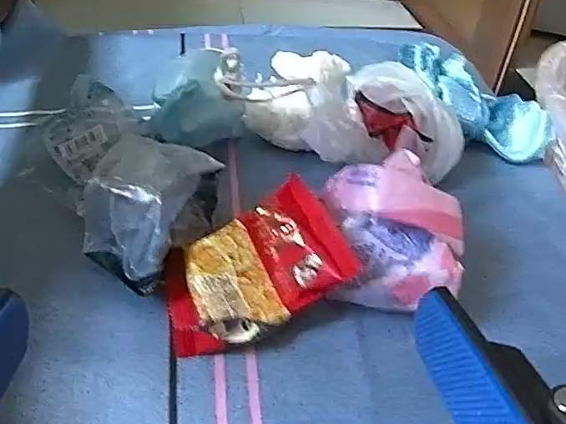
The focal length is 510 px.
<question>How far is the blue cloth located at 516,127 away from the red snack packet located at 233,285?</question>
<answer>24.2 cm.</answer>
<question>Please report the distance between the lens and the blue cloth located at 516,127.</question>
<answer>32.2 cm.</answer>
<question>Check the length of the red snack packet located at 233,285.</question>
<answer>8.7 cm.</answer>
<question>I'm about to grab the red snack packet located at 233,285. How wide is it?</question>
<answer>5.0 cm.</answer>
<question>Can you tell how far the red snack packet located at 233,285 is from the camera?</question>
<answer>22.0 cm.</answer>
